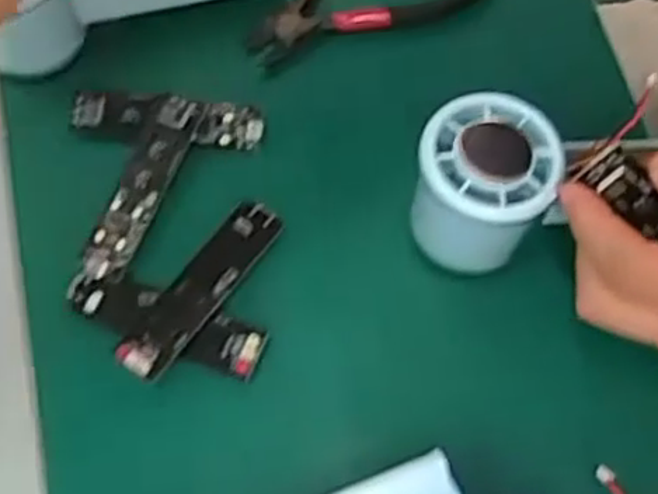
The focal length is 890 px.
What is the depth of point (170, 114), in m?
0.417
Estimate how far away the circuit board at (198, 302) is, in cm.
38.8
